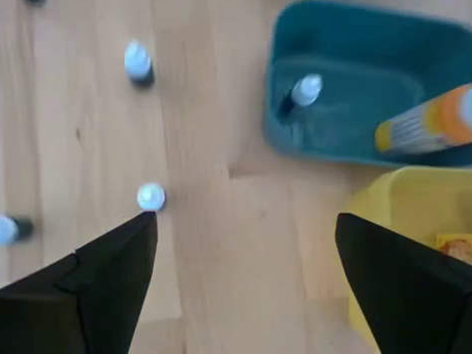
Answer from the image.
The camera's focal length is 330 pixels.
Give me the side offset to the small bottle at (463, 116), measured from the fingertips.
[A] 5.0 inches right
[B] 5.0 inches left
Answer: A
Checking alignment with the teal bin at (389, 57): does the arm go left or right?
[A] left
[B] right
Answer: B
Along the gripper frame's vertical axis, how far is the small bottle at (463, 116) from where the gripper points?
[A] 0.8 inches up
[B] 0.8 inches down
Answer: A
Homework: in the wrist camera image, how far above or below the gripper axis is the teal bin at (389, 57)?
[A] 2.0 inches up
[B] 2.0 inches down
Answer: A
Need depth of the small bottle at (463, 116) from the camera.
[A] 7.3 inches
[B] 2.9 inches
[C] 4.6 inches
[D] 1.8 inches
Answer: A
